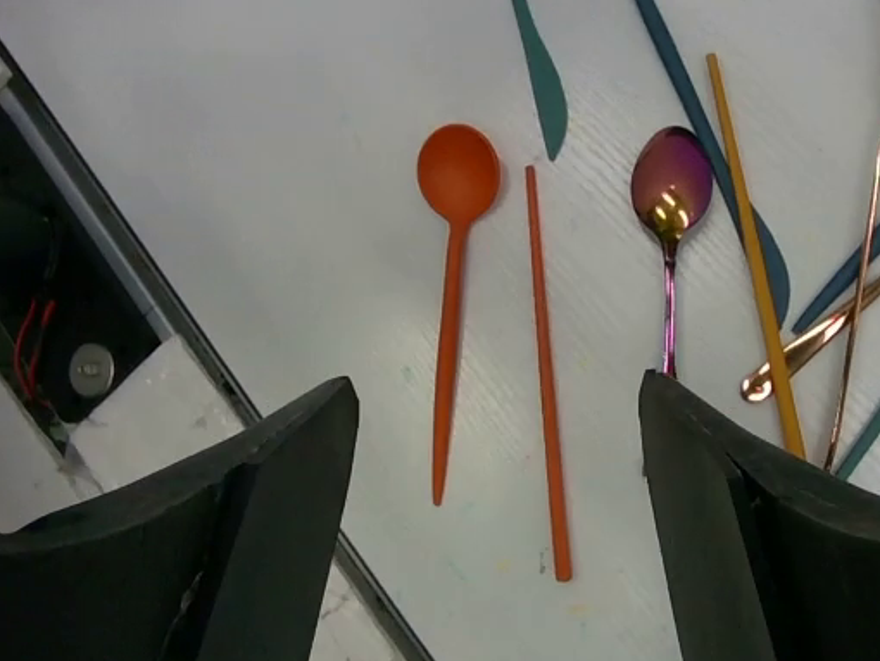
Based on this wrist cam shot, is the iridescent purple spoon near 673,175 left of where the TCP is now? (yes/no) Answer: no
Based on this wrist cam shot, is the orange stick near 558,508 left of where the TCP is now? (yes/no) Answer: no
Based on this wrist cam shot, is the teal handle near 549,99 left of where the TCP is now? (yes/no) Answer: no
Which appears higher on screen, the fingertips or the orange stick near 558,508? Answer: the fingertips
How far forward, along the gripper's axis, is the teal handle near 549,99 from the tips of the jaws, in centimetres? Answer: 20.3
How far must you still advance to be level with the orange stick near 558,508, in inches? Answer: 1.7
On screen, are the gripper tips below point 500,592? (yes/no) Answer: no
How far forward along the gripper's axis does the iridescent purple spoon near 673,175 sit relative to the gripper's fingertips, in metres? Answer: 0.151
